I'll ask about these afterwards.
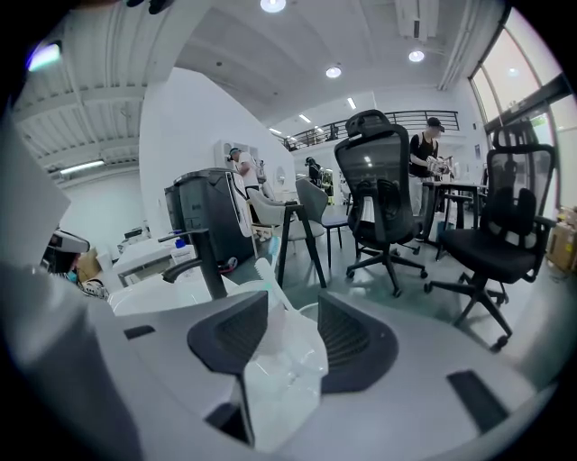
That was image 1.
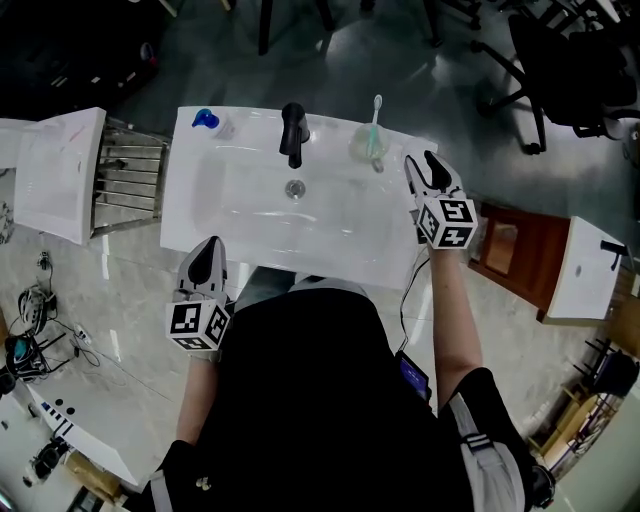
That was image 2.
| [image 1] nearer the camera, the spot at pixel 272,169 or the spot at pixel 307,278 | The spot at pixel 307,278. |
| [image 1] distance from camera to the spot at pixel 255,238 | 5.6 feet. |
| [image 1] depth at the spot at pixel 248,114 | 9.3 feet. |
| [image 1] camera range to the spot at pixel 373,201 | 2.4 feet. |
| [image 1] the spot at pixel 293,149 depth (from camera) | 20.5 feet. |
